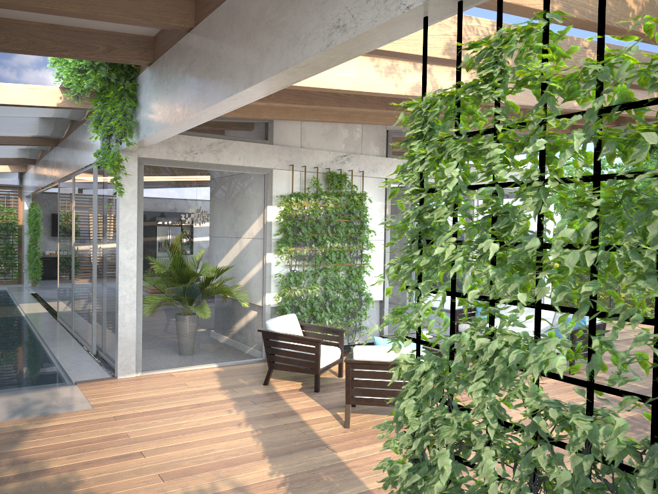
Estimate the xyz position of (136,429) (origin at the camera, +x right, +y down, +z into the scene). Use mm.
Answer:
(-1719, 1627, 5090)

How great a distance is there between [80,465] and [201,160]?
4.06 m

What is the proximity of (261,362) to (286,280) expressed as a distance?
3.84 ft

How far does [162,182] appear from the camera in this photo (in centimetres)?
707

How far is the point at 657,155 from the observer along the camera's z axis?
16826mm

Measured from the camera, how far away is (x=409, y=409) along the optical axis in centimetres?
235

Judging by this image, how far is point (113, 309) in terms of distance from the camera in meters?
7.43

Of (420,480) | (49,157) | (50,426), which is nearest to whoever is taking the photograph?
(420,480)

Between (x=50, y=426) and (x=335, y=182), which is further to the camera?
(x=335, y=182)

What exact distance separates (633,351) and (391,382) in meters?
8.09

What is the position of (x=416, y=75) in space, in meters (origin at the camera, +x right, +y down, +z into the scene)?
(0.95, -1.87, 6.24)

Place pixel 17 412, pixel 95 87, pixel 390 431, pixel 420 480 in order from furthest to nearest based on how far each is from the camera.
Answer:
pixel 95 87
pixel 17 412
pixel 390 431
pixel 420 480

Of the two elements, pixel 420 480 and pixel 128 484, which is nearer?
pixel 420 480

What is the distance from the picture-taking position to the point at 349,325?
28.0 feet

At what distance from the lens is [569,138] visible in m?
1.77

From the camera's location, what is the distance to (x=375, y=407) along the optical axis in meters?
5.86

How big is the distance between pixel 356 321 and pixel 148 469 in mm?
4645

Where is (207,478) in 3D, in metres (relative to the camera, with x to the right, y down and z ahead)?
(-0.88, 1.67, 4.10)

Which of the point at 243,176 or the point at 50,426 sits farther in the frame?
the point at 243,176

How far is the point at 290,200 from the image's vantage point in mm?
7909

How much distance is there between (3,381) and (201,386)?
2504 mm

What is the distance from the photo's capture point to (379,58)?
5.96 m

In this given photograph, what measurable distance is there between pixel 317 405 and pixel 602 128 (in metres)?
4.72
